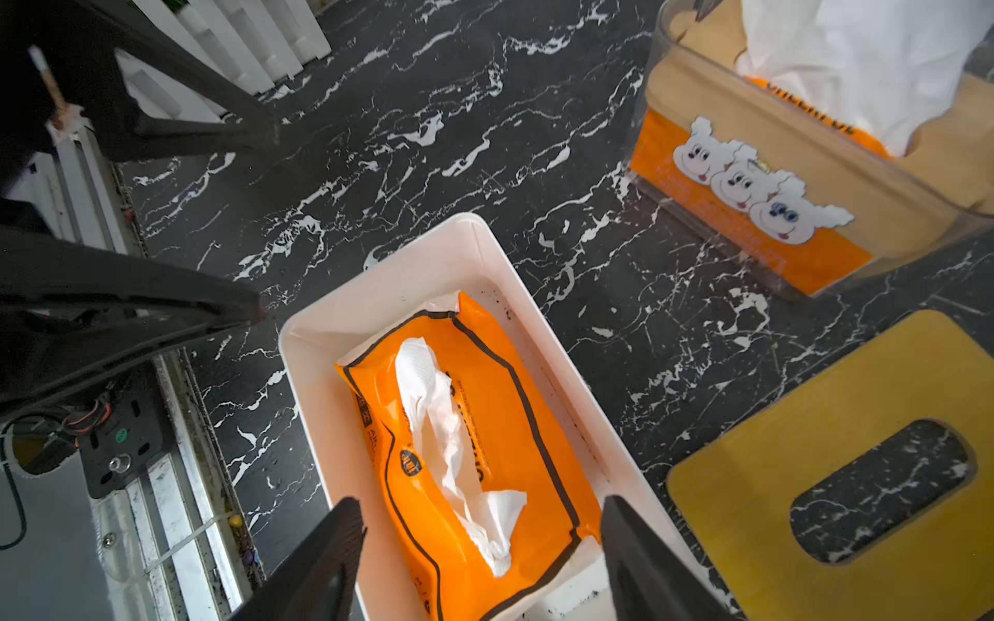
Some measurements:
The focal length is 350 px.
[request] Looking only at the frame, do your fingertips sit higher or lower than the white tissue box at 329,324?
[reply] lower
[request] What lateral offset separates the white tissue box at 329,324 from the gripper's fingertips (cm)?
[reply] left 9.5 cm
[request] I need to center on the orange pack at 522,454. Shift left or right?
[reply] right
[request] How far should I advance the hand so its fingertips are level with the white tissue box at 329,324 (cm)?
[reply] 12.4 cm
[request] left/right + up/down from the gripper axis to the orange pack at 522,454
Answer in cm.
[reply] right 1.9 cm, down 4.9 cm
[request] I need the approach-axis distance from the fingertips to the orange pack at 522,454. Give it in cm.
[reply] 6.5 cm
